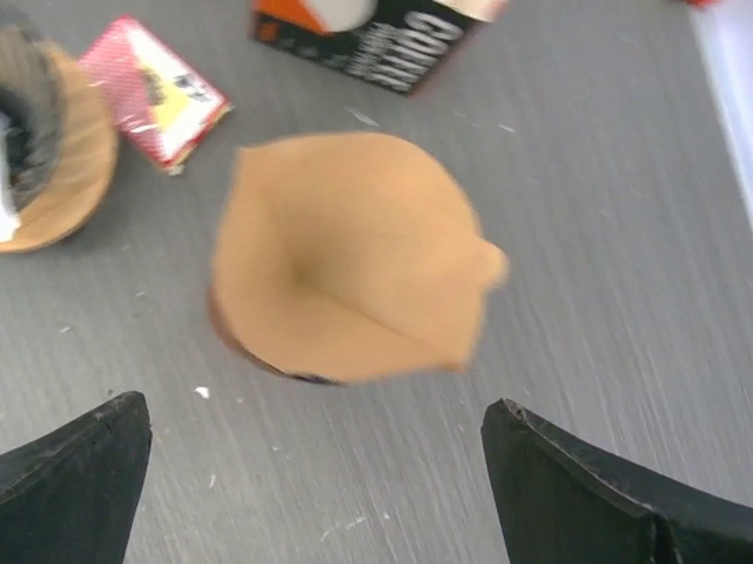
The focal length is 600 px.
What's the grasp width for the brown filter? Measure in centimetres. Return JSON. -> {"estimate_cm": 11.7}
